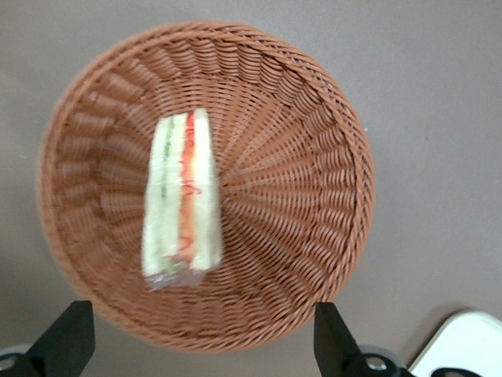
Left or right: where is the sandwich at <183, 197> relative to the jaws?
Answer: Left.
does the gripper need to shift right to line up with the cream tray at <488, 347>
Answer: Yes.
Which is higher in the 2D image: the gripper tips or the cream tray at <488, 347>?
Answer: The gripper tips.
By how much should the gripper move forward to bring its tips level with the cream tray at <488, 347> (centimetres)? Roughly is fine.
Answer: 21 centimetres.
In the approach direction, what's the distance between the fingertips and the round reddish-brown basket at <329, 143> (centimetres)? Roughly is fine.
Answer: 18 centimetres.
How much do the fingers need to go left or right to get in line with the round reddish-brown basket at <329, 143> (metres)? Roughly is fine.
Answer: Right: 0.10 metres.
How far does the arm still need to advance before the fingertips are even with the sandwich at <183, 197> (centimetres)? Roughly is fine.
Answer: 12 centimetres.
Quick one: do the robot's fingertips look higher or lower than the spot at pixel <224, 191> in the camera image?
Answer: Lower.
